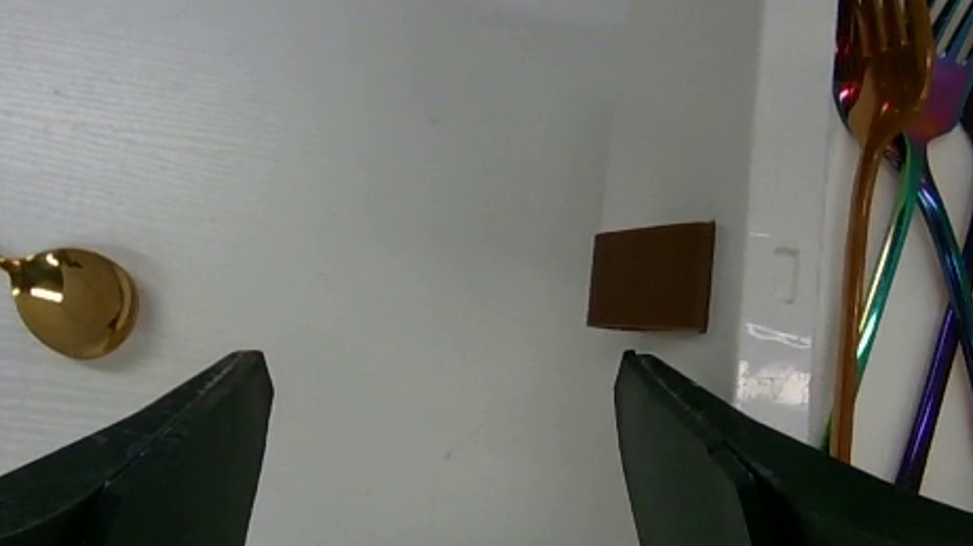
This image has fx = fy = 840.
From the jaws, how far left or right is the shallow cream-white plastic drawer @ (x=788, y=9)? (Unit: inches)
Right: 2.3 in
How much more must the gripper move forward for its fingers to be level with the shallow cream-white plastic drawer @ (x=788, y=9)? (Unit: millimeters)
42 mm
